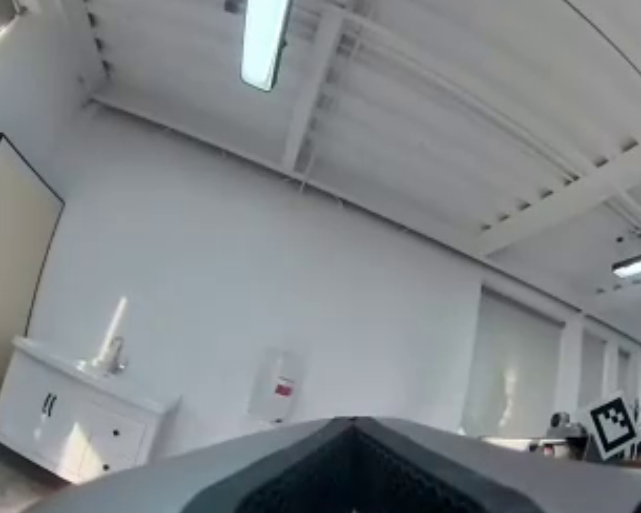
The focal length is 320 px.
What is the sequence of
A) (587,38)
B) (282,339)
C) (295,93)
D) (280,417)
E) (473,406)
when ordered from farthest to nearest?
(473,406)
(282,339)
(295,93)
(280,417)
(587,38)

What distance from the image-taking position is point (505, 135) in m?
1.853

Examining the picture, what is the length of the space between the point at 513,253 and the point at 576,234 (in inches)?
28.87

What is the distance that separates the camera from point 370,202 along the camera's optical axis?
2.799 m

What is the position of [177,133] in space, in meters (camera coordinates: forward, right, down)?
(2.763, -1.338, -1.140)

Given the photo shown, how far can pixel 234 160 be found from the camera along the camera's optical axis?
2812mm

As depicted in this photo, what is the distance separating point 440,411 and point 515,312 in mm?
1612

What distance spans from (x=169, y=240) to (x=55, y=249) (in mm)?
952

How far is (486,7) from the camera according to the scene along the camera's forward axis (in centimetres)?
119.9

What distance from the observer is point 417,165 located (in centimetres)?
243.1

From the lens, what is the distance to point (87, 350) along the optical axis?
80.54 inches

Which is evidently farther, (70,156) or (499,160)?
(70,156)

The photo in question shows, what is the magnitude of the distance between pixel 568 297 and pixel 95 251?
4873 millimetres

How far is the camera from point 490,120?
5.922 feet

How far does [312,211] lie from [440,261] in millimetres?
1368

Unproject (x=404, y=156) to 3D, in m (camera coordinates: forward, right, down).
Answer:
(2.391, 0.654, -0.795)

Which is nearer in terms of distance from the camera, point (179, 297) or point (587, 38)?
point (587, 38)

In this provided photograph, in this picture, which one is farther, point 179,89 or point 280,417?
point 179,89

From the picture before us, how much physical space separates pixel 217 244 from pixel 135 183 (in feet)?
2.996

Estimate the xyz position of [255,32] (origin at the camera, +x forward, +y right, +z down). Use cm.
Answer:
(138.9, -33.9, -110.6)

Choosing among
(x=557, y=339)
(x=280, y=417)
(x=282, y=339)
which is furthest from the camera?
(x=557, y=339)

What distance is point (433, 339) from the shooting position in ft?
9.013

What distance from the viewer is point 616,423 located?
0.805ft
